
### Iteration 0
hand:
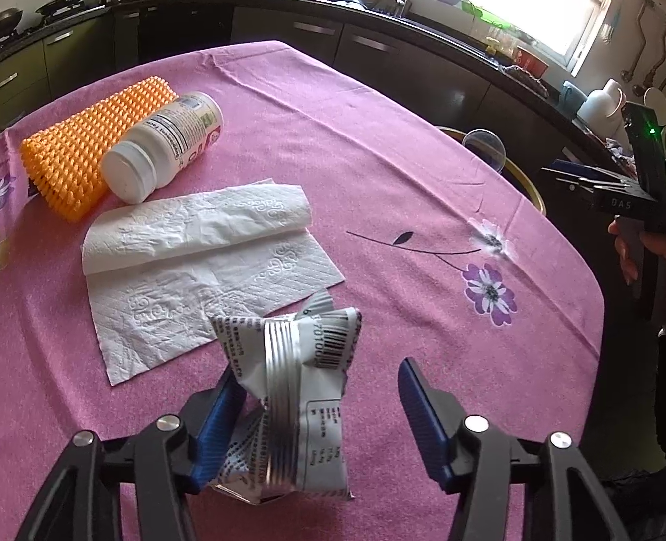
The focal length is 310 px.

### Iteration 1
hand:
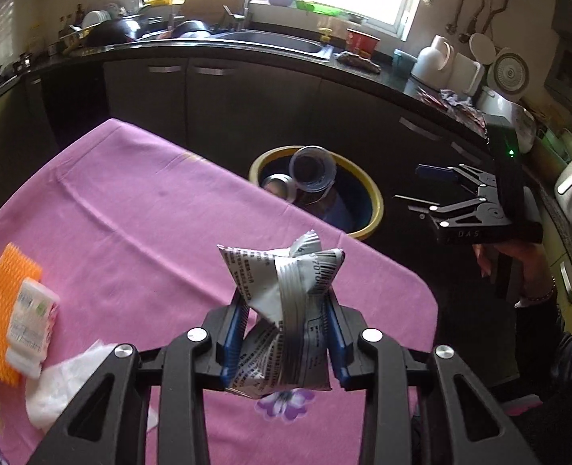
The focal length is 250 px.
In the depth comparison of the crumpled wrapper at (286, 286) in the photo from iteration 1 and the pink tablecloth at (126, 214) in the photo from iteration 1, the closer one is the crumpled wrapper.
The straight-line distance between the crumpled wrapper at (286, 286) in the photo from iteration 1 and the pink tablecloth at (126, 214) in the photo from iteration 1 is 23.5 cm.
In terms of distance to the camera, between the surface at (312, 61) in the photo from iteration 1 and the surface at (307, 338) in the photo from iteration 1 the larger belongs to the surface at (312, 61) in the photo from iteration 1.
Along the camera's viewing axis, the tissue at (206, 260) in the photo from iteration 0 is 14.6 cm out.
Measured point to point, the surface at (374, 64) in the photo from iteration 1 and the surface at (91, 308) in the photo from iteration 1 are 83.7 cm apart.
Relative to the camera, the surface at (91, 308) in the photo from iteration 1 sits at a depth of 16.6 cm.
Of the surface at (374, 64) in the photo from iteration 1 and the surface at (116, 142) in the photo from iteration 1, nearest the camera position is the surface at (116, 142) in the photo from iteration 1.
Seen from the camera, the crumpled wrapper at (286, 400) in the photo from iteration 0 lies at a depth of 8.2 cm.
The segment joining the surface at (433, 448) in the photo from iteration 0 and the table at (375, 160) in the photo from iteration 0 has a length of 22.0 cm.
